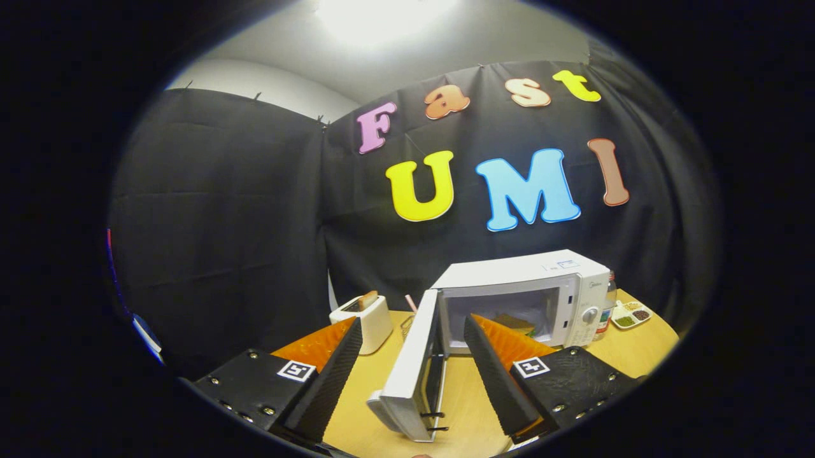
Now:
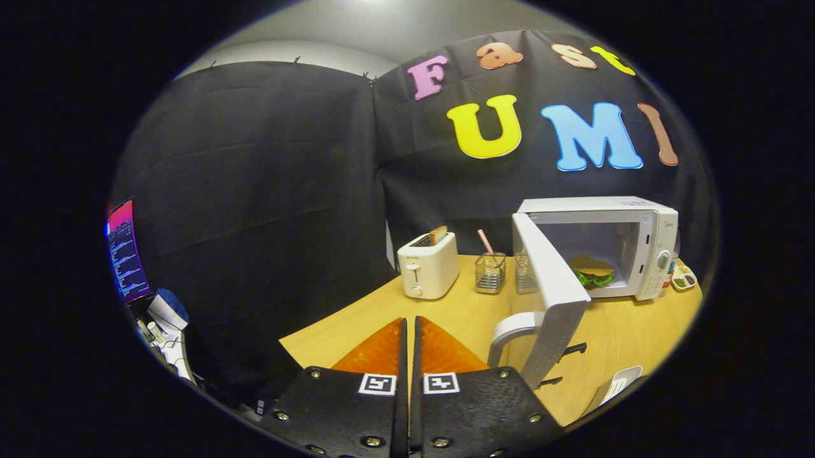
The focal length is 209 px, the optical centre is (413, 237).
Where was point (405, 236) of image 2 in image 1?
[347, 291]
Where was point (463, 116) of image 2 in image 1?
[400, 175]
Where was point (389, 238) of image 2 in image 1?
[332, 293]
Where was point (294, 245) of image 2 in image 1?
[241, 298]
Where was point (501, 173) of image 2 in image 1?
[434, 235]
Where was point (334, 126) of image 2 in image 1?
[281, 179]
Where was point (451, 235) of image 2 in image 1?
[381, 299]
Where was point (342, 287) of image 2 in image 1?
[288, 339]
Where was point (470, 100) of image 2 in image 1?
[409, 157]
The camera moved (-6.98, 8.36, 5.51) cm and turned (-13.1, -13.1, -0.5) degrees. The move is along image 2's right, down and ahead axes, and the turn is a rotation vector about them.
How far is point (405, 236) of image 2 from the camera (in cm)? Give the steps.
In image 1: (347, 291)
Lens distortion: too large to triangulate
Depth by eye ≈ 109.4 cm
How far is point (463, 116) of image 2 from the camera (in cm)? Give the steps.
In image 1: (400, 175)
Lens distortion: too large to triangulate
Depth by eye ≈ 73.1 cm
